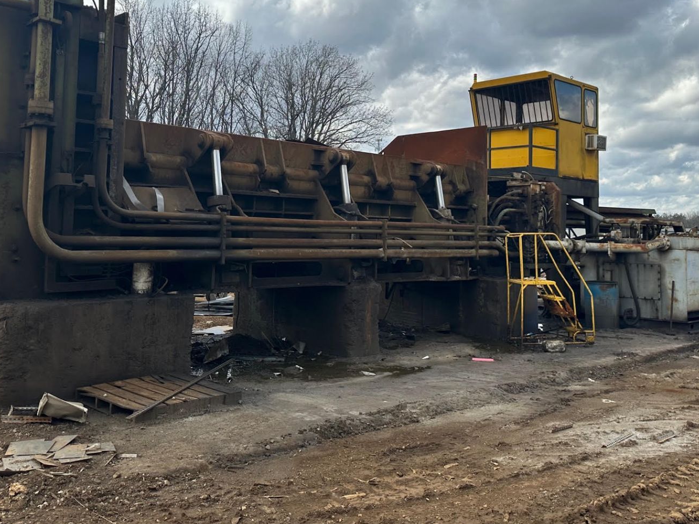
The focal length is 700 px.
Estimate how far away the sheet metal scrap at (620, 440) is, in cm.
571.9
